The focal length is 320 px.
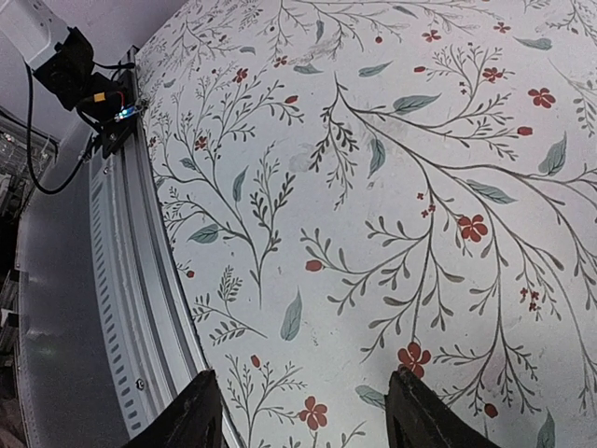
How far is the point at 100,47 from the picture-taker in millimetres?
494

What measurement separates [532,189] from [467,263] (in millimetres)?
54

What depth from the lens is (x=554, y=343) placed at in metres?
0.109

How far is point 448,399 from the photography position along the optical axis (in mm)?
126

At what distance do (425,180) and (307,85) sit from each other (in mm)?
126

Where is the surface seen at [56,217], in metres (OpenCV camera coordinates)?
(-0.424, -0.008, 0.442)

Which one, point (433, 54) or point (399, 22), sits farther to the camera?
point (399, 22)

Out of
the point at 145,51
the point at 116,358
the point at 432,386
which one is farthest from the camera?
the point at 145,51

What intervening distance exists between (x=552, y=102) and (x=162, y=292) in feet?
1.021

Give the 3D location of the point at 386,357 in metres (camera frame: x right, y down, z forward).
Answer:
(0.044, 0.069, 0.148)

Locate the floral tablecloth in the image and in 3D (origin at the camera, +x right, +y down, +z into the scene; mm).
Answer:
(373, 187), at (43, -20, 181)

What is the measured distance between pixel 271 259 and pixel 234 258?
0.031 m

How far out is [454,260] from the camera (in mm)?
147

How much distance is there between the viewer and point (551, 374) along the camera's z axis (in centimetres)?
10.4

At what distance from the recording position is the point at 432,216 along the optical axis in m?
0.159

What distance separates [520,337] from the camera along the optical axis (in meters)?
0.118

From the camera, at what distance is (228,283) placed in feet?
0.692

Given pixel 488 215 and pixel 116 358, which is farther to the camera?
pixel 116 358
